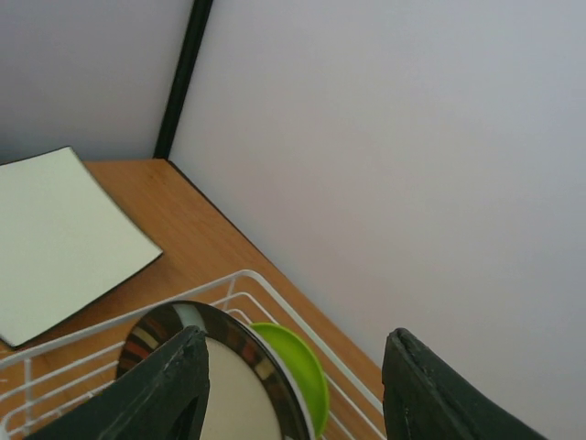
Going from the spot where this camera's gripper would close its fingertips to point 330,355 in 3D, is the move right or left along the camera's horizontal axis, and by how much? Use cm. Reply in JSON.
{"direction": "right", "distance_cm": 4.5}

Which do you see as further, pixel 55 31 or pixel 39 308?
pixel 55 31

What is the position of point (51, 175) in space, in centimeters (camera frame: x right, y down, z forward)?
(-33.8, -6.0, 49.7)

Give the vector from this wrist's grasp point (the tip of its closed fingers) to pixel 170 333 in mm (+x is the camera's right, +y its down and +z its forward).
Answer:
(-111, 70, 224)

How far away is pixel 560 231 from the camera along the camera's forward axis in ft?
1.446

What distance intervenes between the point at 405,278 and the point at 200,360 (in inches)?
20.90

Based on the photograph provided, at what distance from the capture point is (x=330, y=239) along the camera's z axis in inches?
25.75

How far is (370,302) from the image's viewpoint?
622 millimetres

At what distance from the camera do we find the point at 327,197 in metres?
0.645

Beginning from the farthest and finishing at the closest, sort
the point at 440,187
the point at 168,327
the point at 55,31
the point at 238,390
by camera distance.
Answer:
the point at 55,31
the point at 440,187
the point at 168,327
the point at 238,390

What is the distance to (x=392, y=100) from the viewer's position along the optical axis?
547 mm

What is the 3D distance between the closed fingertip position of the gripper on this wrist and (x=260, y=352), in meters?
0.188

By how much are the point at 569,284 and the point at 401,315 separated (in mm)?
235

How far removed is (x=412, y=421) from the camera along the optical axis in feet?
0.255

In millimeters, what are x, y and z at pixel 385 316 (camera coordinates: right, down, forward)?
(158, 167, 607)

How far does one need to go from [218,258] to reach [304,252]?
6.45 inches

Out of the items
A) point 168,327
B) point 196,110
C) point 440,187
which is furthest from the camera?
point 196,110

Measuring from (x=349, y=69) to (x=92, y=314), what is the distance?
528 mm

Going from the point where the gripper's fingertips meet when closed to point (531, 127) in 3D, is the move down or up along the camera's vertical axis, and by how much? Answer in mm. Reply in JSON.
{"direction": "up", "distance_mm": 146}

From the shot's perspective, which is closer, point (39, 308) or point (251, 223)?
point (39, 308)

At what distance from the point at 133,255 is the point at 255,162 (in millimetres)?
323

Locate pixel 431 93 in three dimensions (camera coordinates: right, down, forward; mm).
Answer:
(199, -179, 510)

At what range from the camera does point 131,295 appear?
52.2cm

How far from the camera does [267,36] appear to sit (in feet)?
2.211

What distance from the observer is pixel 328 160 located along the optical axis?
633 mm

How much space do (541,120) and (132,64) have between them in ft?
2.435

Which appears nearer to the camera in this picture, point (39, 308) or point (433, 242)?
point (39, 308)
